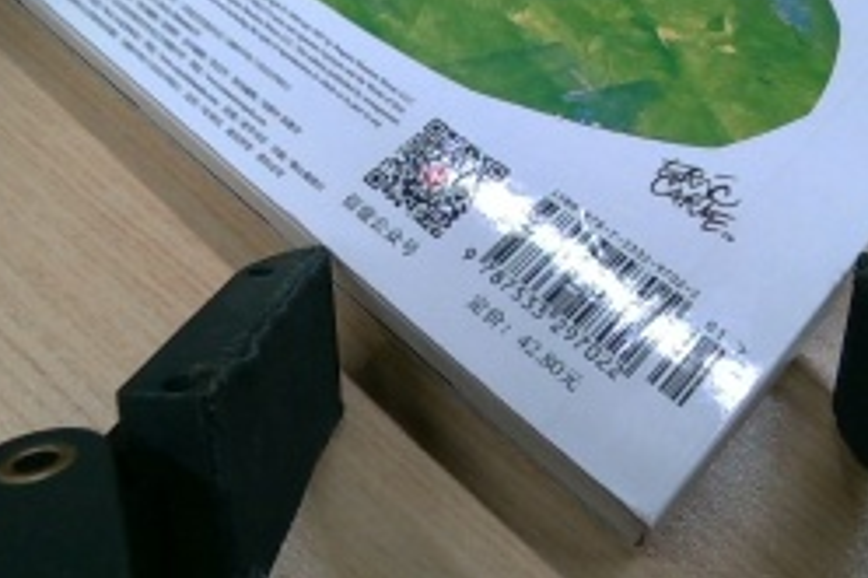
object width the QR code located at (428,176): 0.4 inches.
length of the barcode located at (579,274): 1.0 inches.
